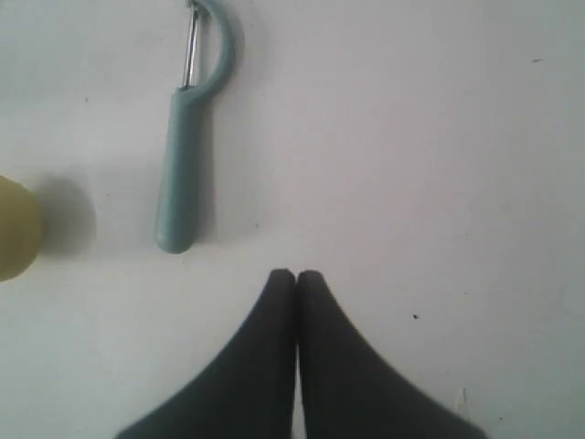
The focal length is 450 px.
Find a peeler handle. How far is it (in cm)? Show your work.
Position in the image: (177, 214)
Edges: (173, 253), (188, 89)
Size in pixels = sqrt((188 - 173)**2 + (253 - 89)**2) = 165 px
True size ~ 10.2 cm
Depth = focal length * true size / size in pixels = 450 * 10.2 / 165 = 27.8 cm
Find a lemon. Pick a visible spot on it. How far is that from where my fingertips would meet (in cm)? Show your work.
Where the fingertips would meet: pixel (297, 326), depth ~ 12.0 cm
Lemon: pixel (21, 221), depth ~ 25.8 cm
Ahead = object depth - fingertip depth = 25.8 - 12.0 = 13.8 cm
Right of the fingertips ~ -15.5 cm
Down from the fingertips ~ -2.1 cm
Total distance = sqrt(ahead**2 + right**2 + down**2) = sqrt(13.8**2 + (-15.5)**2 + (-2.1)**2) = 20.9 cm
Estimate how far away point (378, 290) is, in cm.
27.7
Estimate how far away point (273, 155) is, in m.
0.28
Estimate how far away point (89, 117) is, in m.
0.30
